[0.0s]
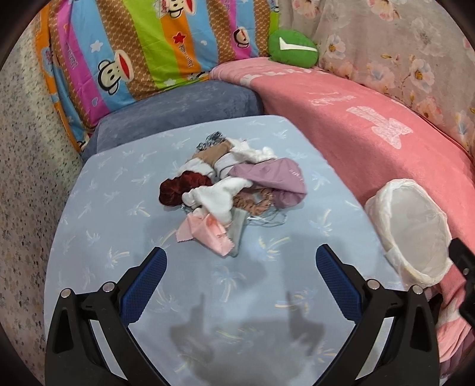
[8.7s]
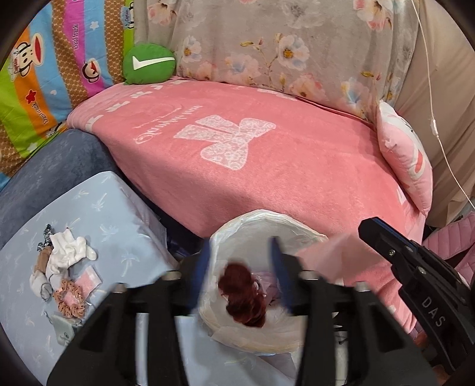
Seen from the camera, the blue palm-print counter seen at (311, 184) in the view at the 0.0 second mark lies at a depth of 322 mm.
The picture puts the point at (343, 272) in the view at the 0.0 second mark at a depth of 78 mm.
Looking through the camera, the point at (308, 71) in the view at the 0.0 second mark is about 805 mm away.
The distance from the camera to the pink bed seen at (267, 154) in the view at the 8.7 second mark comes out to 432 mm.
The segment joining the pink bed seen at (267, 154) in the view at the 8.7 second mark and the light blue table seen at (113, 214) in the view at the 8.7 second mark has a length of 378 mm.
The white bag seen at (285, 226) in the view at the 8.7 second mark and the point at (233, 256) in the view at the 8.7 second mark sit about 145 mm from each other.
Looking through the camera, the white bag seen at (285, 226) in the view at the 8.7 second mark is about 341 mm away.
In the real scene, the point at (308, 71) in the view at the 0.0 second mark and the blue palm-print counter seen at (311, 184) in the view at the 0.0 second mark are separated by 859 mm, point to point.
